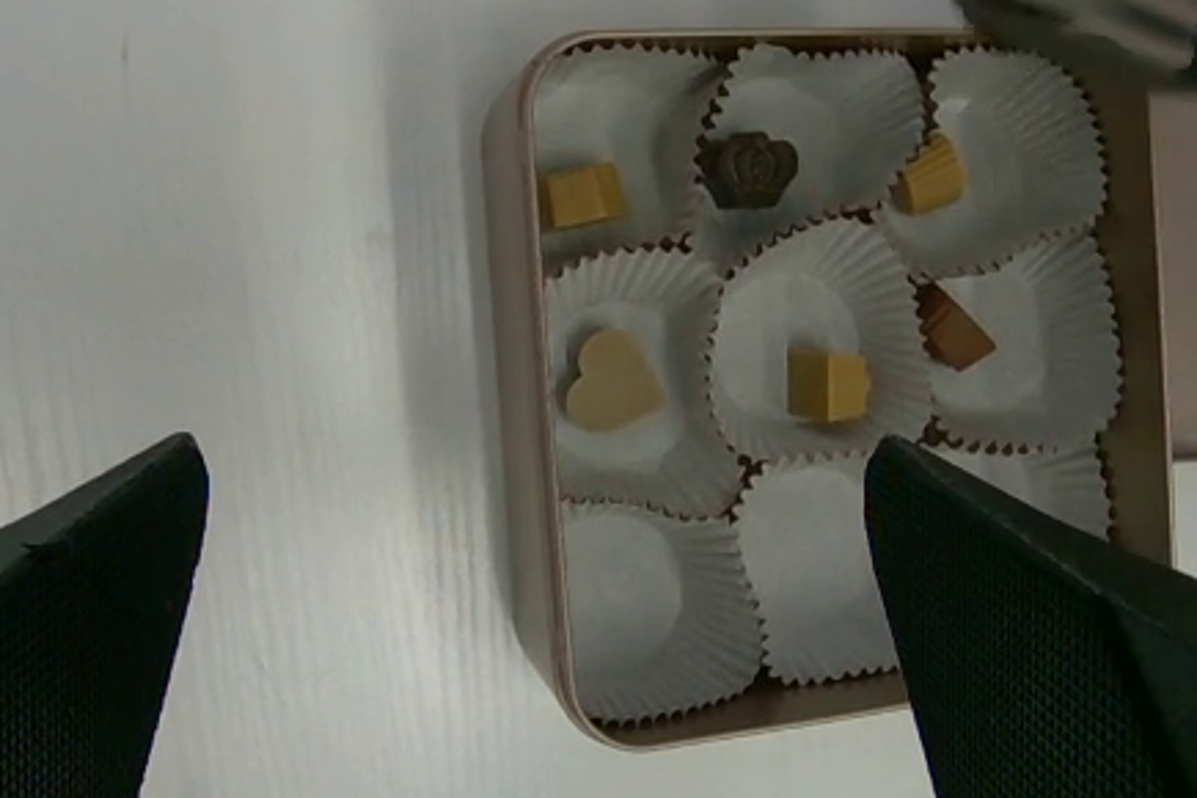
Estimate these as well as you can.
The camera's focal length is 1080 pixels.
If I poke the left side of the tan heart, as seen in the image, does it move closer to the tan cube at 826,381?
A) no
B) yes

B)

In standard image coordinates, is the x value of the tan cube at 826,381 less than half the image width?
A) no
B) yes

A)

